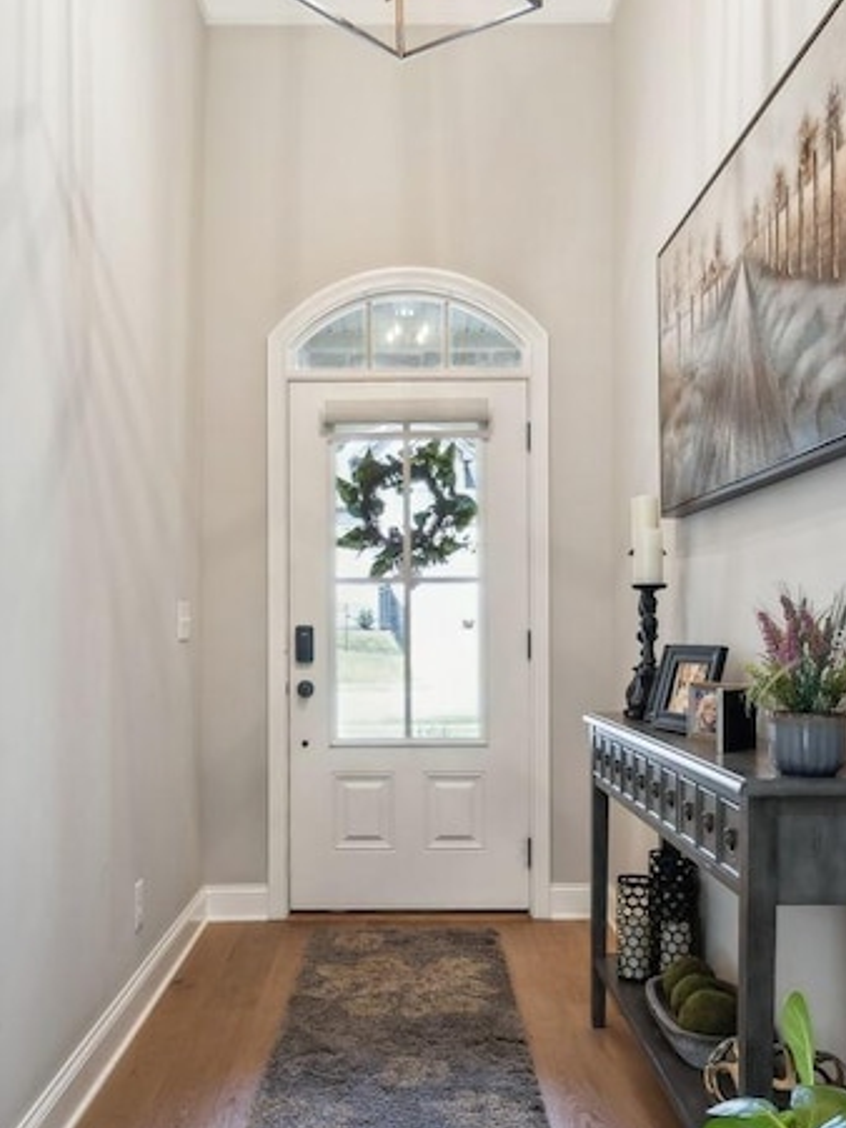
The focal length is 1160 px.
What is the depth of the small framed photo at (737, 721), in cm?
221.3
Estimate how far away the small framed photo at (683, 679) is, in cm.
272.3
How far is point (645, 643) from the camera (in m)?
3.045
